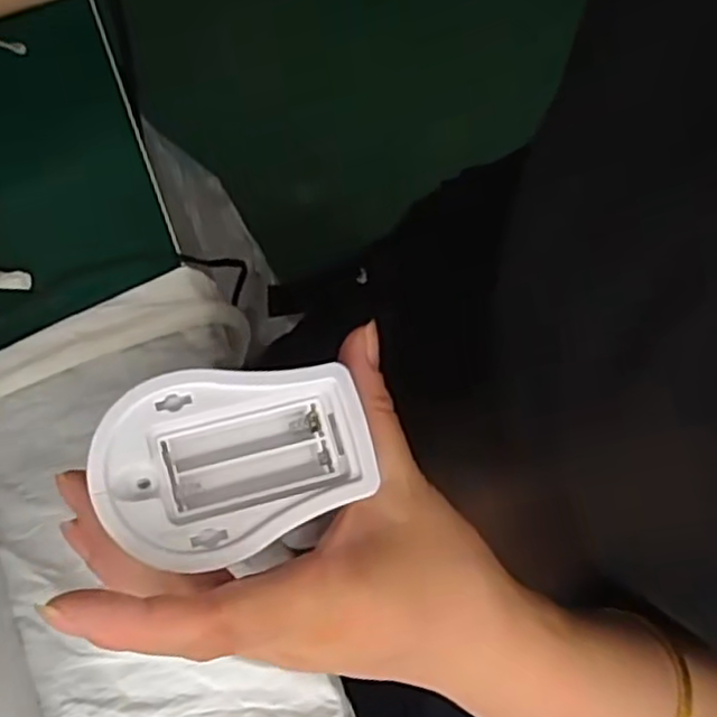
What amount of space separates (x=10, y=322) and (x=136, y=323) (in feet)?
0.185

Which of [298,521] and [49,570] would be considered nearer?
[298,521]

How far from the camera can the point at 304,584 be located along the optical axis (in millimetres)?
229

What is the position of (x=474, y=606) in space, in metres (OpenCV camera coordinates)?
(0.036, 0.082, 0.253)

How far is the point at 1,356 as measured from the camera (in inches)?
12.76

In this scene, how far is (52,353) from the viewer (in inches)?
12.96

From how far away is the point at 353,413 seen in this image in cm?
25.3

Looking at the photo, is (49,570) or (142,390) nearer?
(142,390)

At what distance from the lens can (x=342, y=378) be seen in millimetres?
254

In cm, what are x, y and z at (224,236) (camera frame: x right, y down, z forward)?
(-15.0, -12.7, 84.7)

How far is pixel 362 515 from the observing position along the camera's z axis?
0.248m

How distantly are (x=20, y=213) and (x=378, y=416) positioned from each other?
21.1cm

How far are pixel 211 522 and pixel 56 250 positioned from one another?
0.183m

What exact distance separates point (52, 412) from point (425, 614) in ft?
0.612

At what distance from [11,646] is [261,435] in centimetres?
14.4

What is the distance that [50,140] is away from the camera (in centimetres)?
37.2

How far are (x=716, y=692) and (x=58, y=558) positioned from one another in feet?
0.830

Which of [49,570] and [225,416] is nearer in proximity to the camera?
[225,416]

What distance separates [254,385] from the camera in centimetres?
24.7

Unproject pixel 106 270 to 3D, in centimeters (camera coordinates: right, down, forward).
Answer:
(-11.7, -4.0, 35.1)

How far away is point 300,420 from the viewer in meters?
0.260
